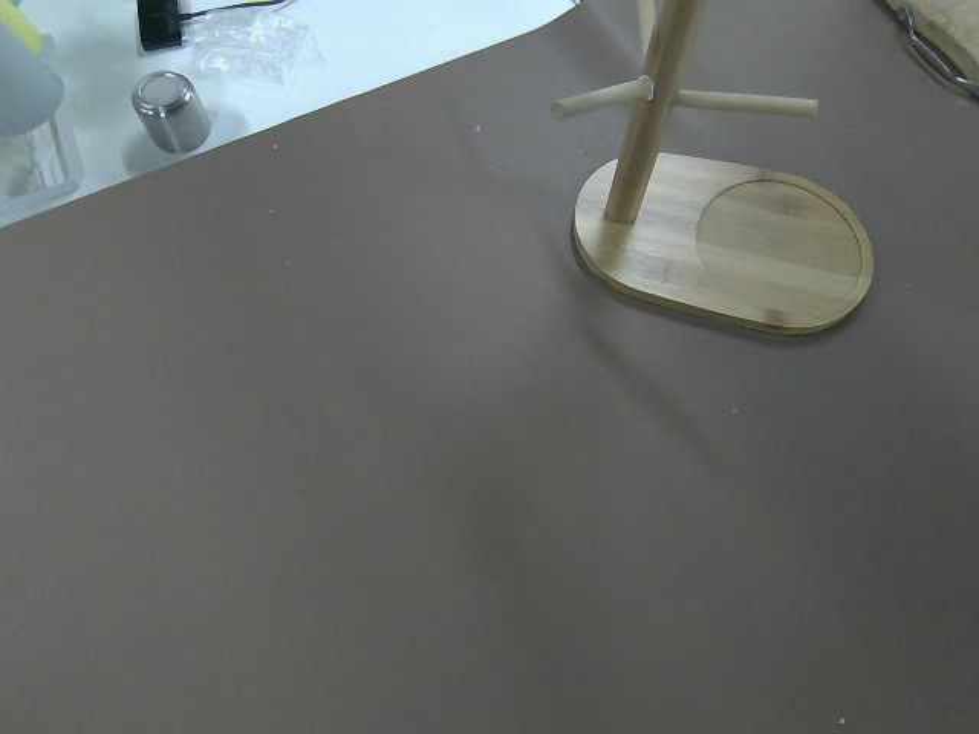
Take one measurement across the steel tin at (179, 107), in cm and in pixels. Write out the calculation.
Physical size ~ 5.6 cm
Endpoints: (144, 125), (199, 98)
Apparent size = sqrt((199 - 144)**2 + (125 - 98)**2) = 61 px
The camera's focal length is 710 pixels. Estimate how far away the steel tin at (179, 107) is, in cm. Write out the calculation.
Depth = focal length * physical size / apparent size = 710 * 5.6 / 61 = 65.2 cm
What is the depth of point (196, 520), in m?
0.436
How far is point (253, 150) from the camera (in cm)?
55.8
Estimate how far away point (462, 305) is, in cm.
50.3
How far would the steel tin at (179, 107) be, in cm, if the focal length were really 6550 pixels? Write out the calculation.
Depth = focal length * physical size / apparent size = 6550 * 5.6 / 61 = 601.3 cm
